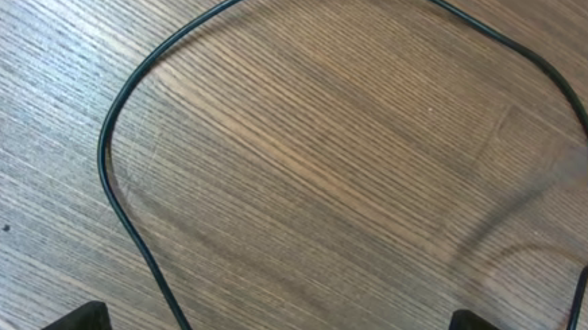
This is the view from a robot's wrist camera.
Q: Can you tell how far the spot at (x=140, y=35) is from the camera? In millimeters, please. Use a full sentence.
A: From where the picture was taken, the spot at (x=140, y=35) is about 206 millimeters away.
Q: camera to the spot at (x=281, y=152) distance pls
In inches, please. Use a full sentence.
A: The spot at (x=281, y=152) appears at a camera distance of 8 inches.
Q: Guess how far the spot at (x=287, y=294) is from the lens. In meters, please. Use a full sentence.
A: The estimated depth of the spot at (x=287, y=294) from the camera is 0.21 meters.
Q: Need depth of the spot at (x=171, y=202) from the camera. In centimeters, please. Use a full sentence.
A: From the lens, the spot at (x=171, y=202) is about 20 centimeters away.
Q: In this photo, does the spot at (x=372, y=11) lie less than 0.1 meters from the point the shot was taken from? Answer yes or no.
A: no
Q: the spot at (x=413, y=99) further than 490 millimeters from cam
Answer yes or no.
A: no
